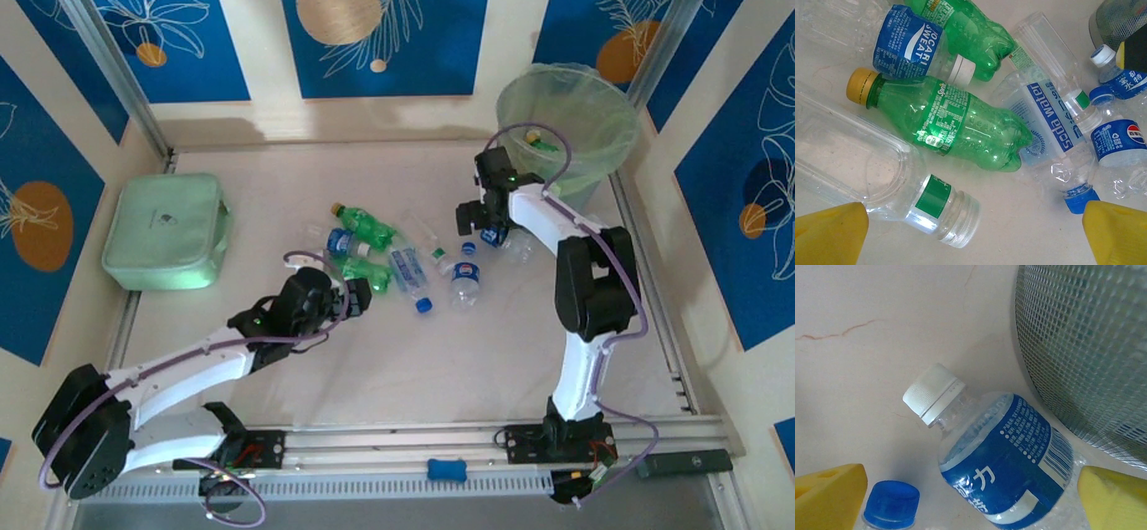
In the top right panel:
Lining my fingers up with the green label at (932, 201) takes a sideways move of three centimetres left.
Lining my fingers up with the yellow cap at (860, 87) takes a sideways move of nine centimetres left.
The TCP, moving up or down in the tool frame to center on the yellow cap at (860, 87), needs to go three centimetres up.
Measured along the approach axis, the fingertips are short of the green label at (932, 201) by five centimetres.
